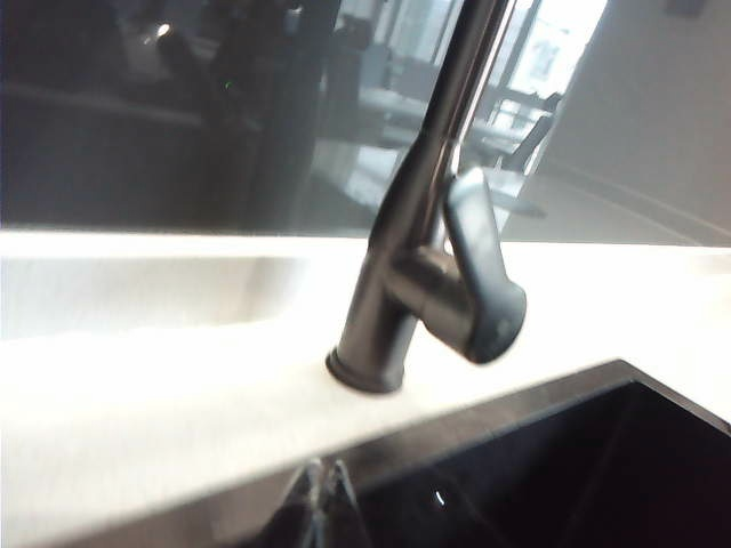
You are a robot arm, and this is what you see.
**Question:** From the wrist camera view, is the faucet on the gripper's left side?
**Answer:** No

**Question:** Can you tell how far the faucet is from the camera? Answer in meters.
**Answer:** Around 0.235 meters

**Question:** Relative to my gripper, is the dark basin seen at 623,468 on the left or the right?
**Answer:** Right

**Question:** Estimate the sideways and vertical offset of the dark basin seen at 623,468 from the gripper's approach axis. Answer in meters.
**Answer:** 0.206 meters right, 0.260 meters down

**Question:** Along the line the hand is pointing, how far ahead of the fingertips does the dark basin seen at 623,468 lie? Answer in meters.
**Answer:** Around 0.229 meters

